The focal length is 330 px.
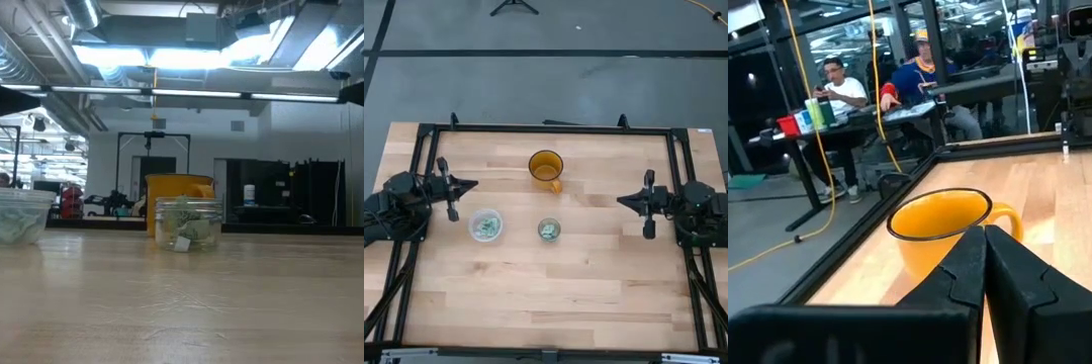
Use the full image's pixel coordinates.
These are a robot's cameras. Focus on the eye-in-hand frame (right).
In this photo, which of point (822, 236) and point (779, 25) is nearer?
point (822, 236)

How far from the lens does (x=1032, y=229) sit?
448 mm

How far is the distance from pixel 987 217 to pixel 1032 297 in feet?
0.859

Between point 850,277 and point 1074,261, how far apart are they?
0.288m

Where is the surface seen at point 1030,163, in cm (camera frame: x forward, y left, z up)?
(69.2, -26.6, 4.1)

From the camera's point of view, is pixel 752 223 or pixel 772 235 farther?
pixel 752 223

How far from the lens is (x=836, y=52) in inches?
142.38

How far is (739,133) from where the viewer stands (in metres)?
4.777

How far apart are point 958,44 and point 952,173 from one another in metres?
0.686

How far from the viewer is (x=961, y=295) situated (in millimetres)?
61

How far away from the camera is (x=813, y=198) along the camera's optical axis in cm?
332.4

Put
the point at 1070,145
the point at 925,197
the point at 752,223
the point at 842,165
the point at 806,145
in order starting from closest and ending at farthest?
1. the point at 925,197
2. the point at 1070,145
3. the point at 806,145
4. the point at 842,165
5. the point at 752,223

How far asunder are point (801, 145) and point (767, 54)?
1.846 m

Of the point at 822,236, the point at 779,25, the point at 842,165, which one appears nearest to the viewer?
the point at 822,236

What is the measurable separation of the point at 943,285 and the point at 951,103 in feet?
3.812

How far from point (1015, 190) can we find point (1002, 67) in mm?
732

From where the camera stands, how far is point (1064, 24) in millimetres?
478

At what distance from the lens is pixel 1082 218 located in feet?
1.441

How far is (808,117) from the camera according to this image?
8.363ft

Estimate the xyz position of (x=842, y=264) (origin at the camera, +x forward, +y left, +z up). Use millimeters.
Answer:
(492, 96, -120)

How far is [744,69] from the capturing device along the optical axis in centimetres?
438.9

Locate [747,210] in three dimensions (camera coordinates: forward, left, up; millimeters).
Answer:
(3932, 1799, -326)

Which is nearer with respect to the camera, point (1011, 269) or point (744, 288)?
point (1011, 269)
